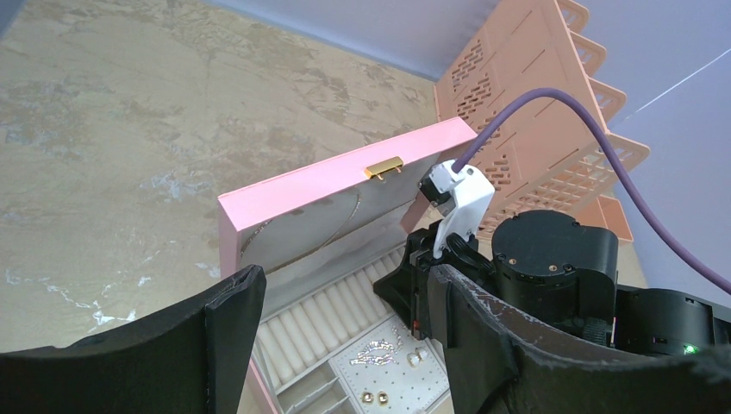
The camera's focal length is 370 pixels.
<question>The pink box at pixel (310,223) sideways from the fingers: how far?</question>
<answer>Left by 4.2 cm</answer>
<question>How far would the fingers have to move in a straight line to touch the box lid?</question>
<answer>Approximately 9.0 cm</answer>
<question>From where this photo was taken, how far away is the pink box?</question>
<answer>Approximately 30.5 cm</answer>
